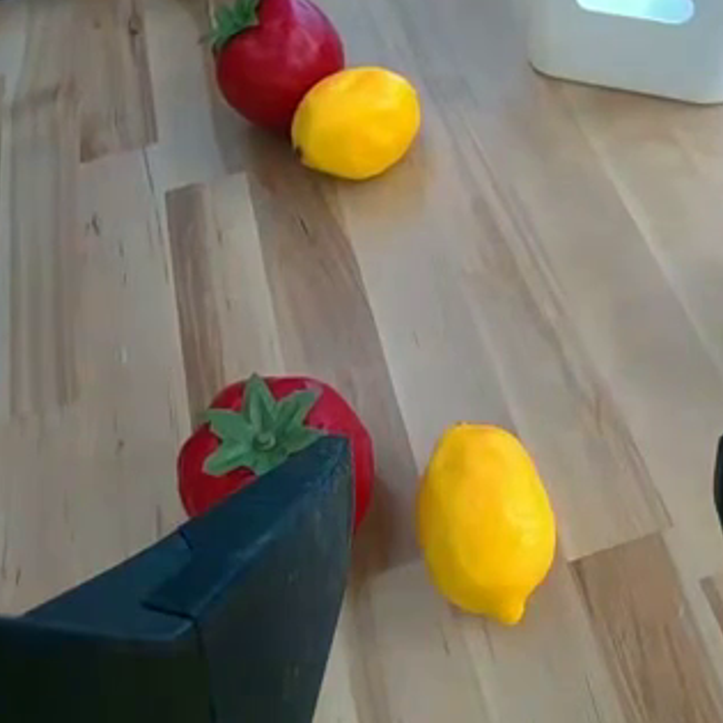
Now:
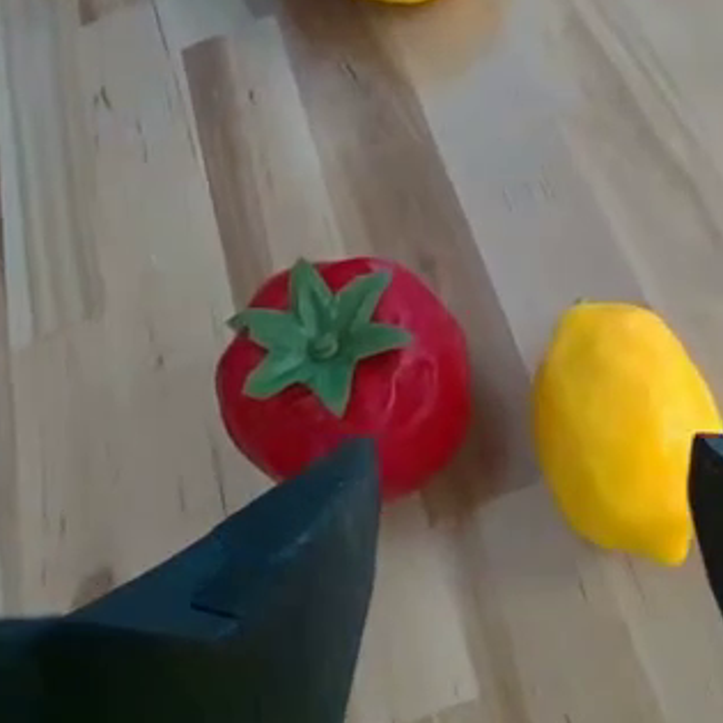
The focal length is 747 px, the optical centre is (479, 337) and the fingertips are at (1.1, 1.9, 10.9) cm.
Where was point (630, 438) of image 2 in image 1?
[484, 524]
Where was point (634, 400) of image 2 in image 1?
[488, 497]
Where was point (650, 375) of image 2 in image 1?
[501, 478]
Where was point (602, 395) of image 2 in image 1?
[466, 492]
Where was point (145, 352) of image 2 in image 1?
[109, 435]
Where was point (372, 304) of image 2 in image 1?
[305, 412]
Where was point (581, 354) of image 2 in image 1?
[454, 461]
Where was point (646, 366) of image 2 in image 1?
[498, 471]
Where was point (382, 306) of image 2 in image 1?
[311, 414]
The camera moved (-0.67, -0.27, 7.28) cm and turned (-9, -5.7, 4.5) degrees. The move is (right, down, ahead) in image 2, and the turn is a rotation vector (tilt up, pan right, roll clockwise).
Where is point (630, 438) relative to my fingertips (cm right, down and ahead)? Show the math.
Match in image 1: (484, 524)
Lens distortion: small
With the camera's turn undone = (484, 524) rotated by (9, 5.7, -4.5) degrees = (567, 400)
Disparity in x = 567 − 630 = -63 px
Pixels from centre = 567 − 479 = 88 px
Depth = (focal length × move right − pixels from centre × move ahead) / disparity = (747 × (-0.67) − 88 × 7.28) / (-63) = (-500.49 − 640.64) / (-63) = -1141.13 / (-63) = 18.1 cm
Right of the camera = (x − centre x) × depth / focal length = (630 − 479) × 18.1 / 747 = 3.7 cm
Down from the camera = (y − centre y) × depth / focal length = (438 − 337) × 18.1 / 747 = 2.4 cm
From the fingertips = (right, down, depth) − fingertips = (3.7, 2.4, 18.1) − (1.1, 1.9, 10.9) = (2.6, 0.5, 7.2) cm
Between the fingers? no
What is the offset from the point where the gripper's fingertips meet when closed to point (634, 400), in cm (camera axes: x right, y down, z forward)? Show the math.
Match in image 1: (488, 497)
Lens distortion: small
With the camera's turn undone = (488, 497) rotated by (9, 5.7, -4.5) degrees = (570, 374)
Disparity in x = 570 − 634 = -64 px
Pixels from centre = 570 − 479 = 91 px
Depth = (focal length × move right − pixels from centre × move ahead) / disparity = (747 × (-0.67) − 91 × 7.28) / (-64) = (-500.49 − 662.48) / (-64) = -1162.97 / (-64) = 18.2 cm
Right of the camera = (x − centre x) × depth / focal length = (634 − 479) × 18.2 / 747 = 3.8 cm
Down from the camera = (y − centre y) × depth / focal length = (400 − 337) × 18.2 / 747 = 1.5 cm
From the fingertips = (right, down, depth) − fingertips = (3.8, 1.5, 18.2) − (1.1, 1.9, 10.9) = (2.7, -0.4, 7.3) cm
Between the fingers? no
